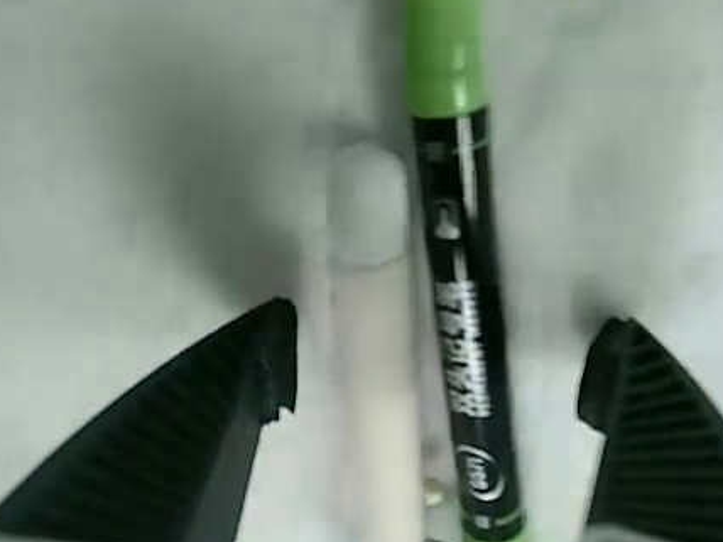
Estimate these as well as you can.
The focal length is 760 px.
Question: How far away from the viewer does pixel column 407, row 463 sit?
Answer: I'd estimate 0.149 metres.

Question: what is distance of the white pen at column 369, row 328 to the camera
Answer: Its depth is about 0.135 metres.

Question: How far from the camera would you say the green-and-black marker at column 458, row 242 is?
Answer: I'd say 0.127 metres.

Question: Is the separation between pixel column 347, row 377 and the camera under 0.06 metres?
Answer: no

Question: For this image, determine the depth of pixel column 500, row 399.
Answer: It's 0.141 metres away.

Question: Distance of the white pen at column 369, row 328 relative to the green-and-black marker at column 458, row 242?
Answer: approx 0.022 metres

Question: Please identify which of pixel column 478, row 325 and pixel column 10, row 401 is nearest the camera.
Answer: That would be pixel column 478, row 325.

